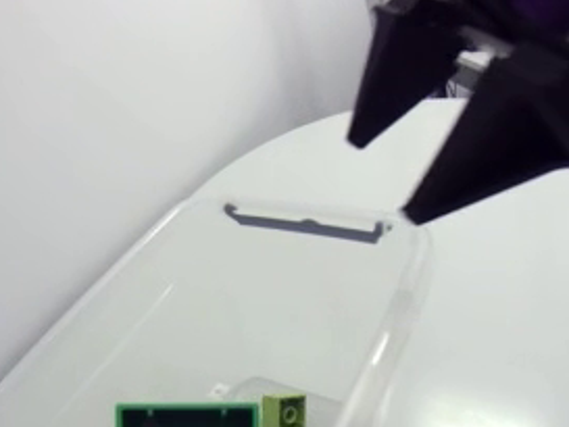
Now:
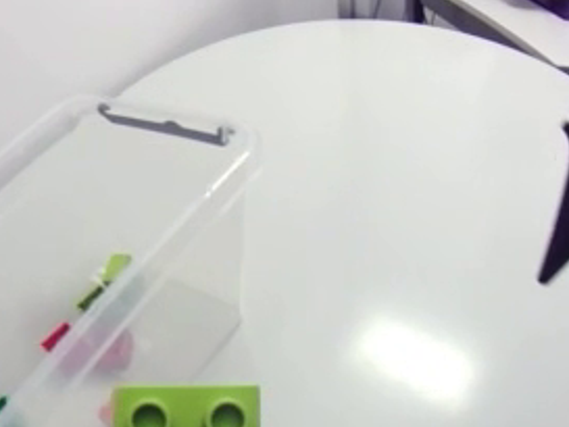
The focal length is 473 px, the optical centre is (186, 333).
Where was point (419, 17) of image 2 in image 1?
[444, 92]
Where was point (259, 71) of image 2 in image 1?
[327, 165]
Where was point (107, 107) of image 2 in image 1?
[233, 207]
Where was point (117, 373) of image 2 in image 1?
out of view
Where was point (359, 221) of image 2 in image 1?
[471, 308]
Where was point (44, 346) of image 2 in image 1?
out of view
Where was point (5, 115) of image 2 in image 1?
[78, 224]
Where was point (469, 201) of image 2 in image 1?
[561, 270]
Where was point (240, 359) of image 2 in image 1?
out of view
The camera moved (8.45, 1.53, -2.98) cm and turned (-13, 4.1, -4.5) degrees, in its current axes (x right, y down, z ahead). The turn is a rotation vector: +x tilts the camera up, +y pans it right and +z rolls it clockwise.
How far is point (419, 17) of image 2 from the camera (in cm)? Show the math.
In image 1: (444, 92)
Lens distortion: too large to triangulate
Estimated depth ≈ 108.5 cm
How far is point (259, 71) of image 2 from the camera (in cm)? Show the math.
In image 1: (327, 165)
Lens distortion: too large to triangulate
Estimated depth ≈ 65.5 cm
